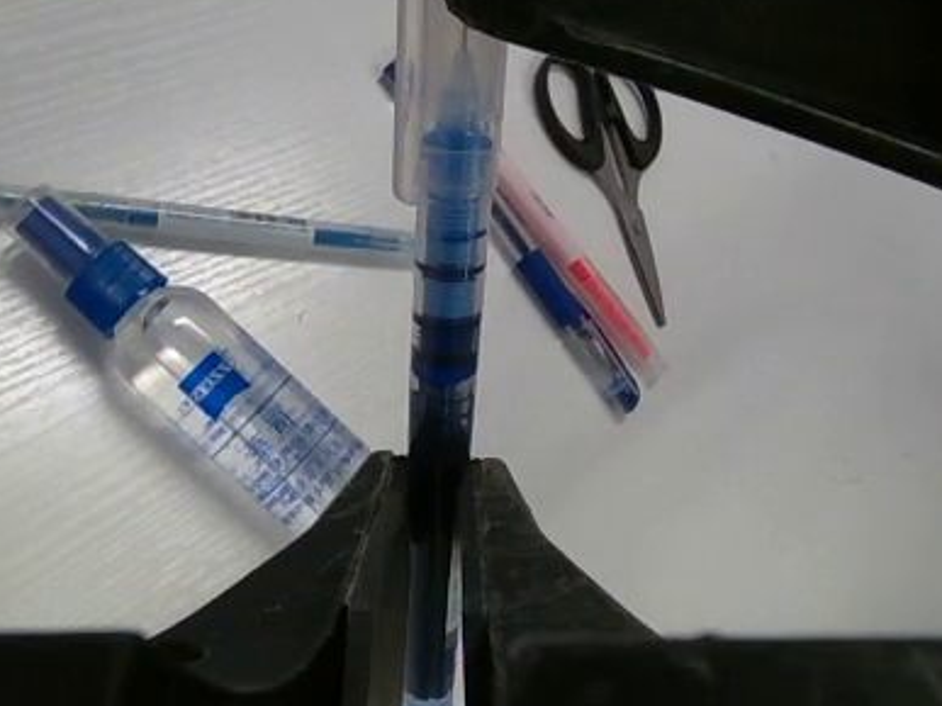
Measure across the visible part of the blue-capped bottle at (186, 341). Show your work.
Real span: about 3.3 cm
Endpoints: (135, 397), (220, 306)
Apparent span = sqrt((220 - 135)^2 + (397 - 306)^2) = 125 px
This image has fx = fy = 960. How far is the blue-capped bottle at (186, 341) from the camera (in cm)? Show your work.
Distance from the camera = focal length * real span / apparent span = 960 * 3.3 / 125 = 25.3 cm
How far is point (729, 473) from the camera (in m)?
0.362
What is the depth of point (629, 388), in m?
0.346
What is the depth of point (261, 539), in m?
0.270
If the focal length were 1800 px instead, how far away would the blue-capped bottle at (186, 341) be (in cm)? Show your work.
Distance from the camera = focal length * real span / apparent span = 1800 * 3.3 / 125 = 47.5 cm
